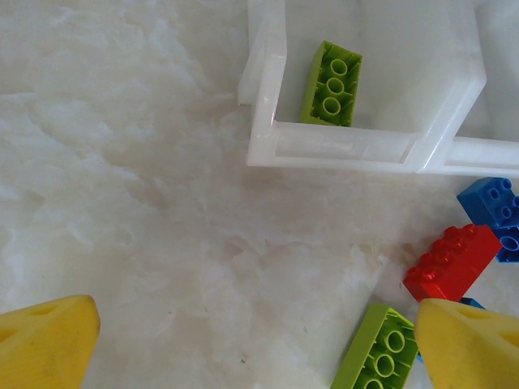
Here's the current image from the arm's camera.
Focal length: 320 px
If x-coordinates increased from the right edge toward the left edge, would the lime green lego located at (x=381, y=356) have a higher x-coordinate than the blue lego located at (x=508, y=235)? yes
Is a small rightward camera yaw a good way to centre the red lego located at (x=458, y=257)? yes
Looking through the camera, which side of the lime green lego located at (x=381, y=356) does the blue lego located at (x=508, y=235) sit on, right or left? right
